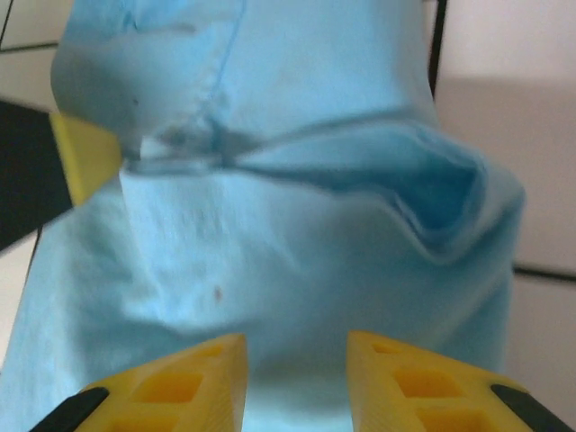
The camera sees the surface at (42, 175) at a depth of 12.2 cm.
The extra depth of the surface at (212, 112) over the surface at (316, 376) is 4.4 cm.
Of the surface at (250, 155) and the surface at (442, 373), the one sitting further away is the surface at (250, 155).
